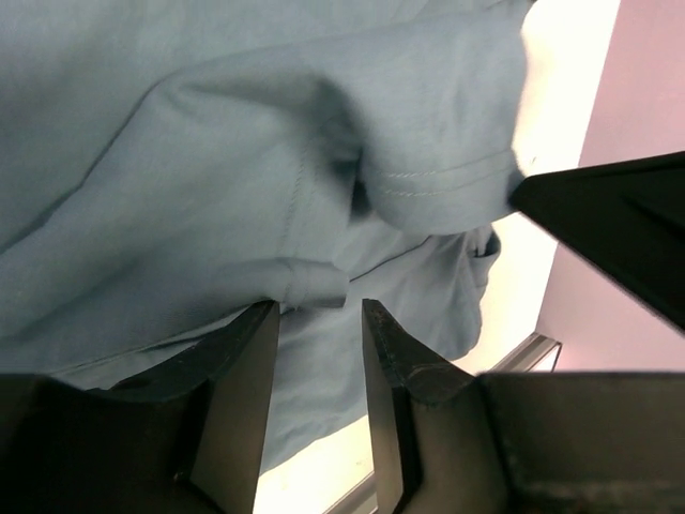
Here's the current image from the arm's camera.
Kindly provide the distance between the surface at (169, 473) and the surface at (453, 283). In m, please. It's about 0.200 metres.
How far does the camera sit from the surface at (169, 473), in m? Looks like 0.061 metres.
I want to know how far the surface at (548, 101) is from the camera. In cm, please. 27.7 centimetres.
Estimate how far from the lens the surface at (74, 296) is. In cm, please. It's roughly 11.2 centimetres from the lens.
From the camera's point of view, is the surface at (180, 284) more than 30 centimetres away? no
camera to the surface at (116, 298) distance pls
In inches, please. Somewhere near 4.8 inches.
